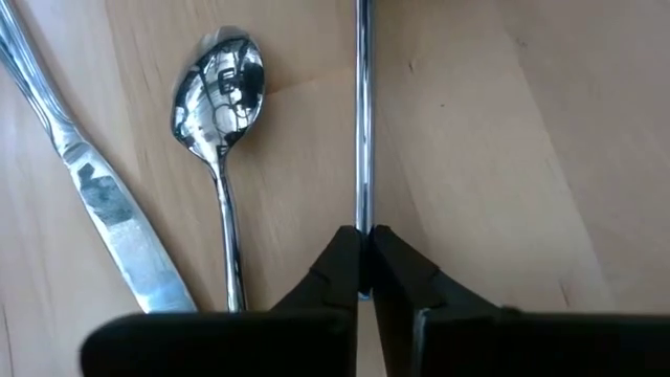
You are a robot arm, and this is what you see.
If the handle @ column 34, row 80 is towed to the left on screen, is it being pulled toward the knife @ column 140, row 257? No.
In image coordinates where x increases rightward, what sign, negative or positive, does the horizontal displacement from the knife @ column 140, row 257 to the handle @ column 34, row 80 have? Negative.
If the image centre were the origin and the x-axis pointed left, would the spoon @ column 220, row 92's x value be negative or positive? Positive.
